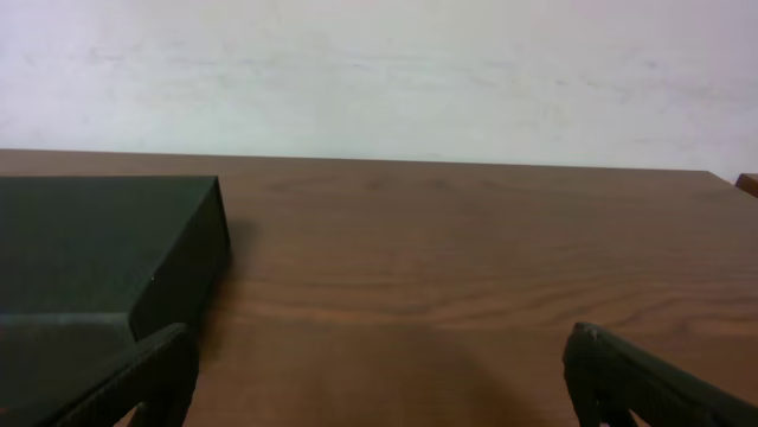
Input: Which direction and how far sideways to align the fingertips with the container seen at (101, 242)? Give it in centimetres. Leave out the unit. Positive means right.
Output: -19.8
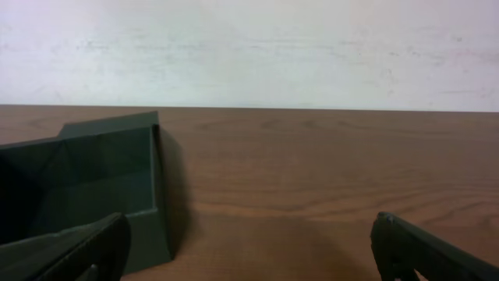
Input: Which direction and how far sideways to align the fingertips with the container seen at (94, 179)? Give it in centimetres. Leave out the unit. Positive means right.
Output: -23.1
